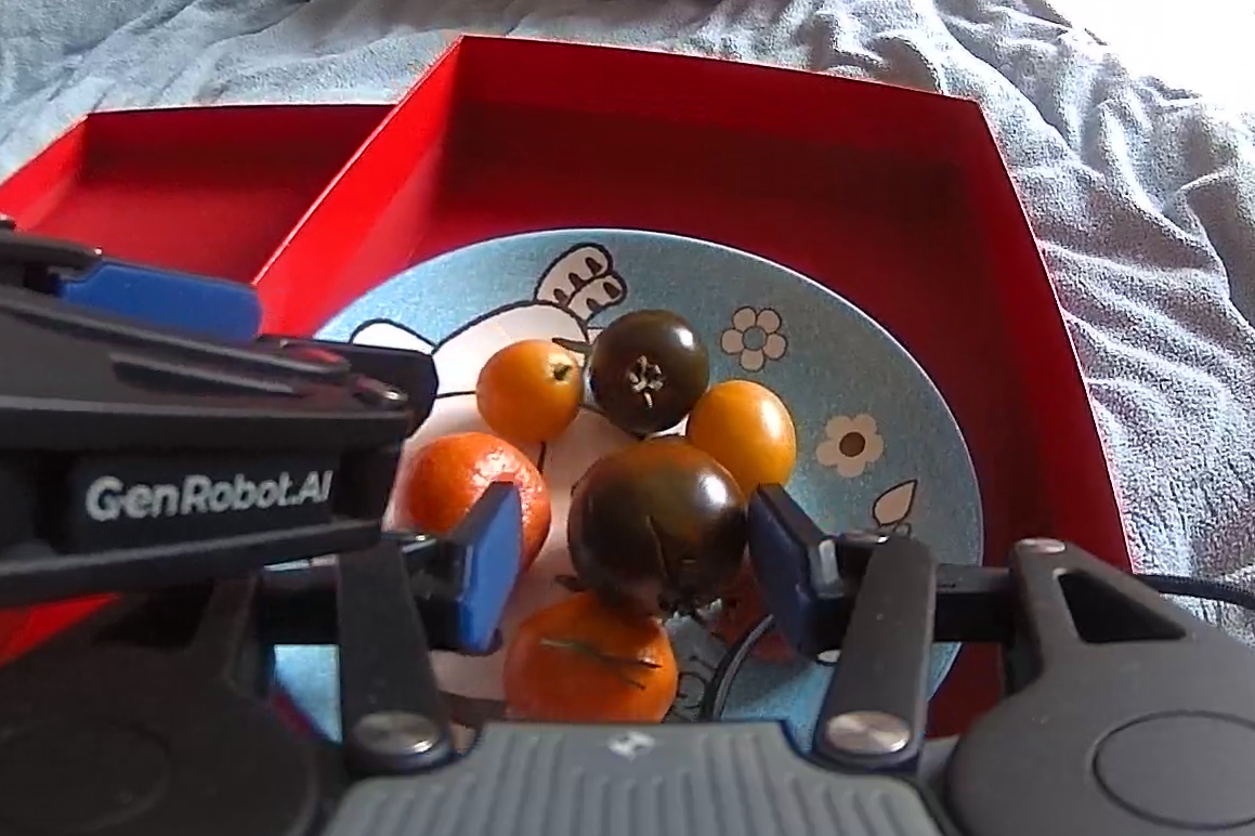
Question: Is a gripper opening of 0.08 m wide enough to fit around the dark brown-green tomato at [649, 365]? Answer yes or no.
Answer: Yes.

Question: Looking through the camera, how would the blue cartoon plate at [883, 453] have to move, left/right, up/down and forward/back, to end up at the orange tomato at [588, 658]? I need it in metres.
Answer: Left by 0.087 m; down by 0.033 m; back by 0.071 m.

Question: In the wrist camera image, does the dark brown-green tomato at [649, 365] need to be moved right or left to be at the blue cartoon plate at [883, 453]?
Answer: Right.

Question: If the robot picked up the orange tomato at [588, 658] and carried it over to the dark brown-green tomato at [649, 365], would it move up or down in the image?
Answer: Up.

